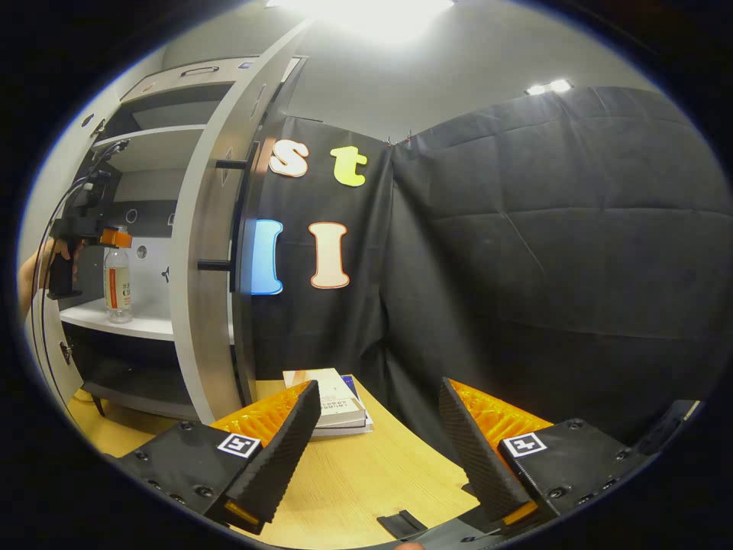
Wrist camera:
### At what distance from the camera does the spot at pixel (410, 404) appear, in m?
I'd say 0.882 metres.

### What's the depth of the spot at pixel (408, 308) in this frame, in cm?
It's about 100.0 centimetres away.

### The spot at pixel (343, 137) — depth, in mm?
Its depth is about 1091 millimetres.

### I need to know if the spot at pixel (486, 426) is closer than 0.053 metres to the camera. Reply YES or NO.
NO

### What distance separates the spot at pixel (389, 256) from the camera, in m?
1.125 metres, roughly.

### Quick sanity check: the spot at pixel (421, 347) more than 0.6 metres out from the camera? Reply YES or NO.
YES

